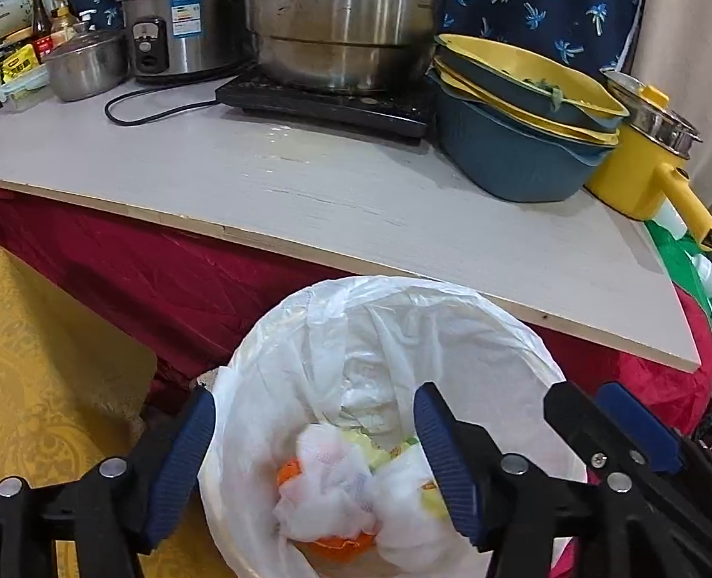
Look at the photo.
Q: Which object lies further away from the lens, the trash bag at (377,358) or the spot at pixel (402,68)? Answer in JSON.
A: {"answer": "spot at pixel (402,68)"}
Q: Identify whichever of the spot at pixel (388,554) and the spot at pixel (551,230) lies farther from the camera. Answer in JSON.
A: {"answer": "spot at pixel (551,230)"}
Q: Which has the larger distance to the camera, the spot at pixel (379,143) or the spot at pixel (604,243)? Answer in JSON.
A: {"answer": "spot at pixel (379,143)"}
Q: Report the depth value at the spot at pixel (247,304). (Unit: millimetres) A rough figure will do. Answer in JSON.
A: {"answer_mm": 584}
Q: How much distance separates the camera from the spot at pixel (47,142), in millimetres? A rough figure will do. Answer in JSON.
A: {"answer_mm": 411}
Q: Now find how far the spot at pixel (551,230) is from the trash bag at (377,358). (Unit: millimetres) A rough figure will do. Answer in JSON.
A: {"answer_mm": 228}
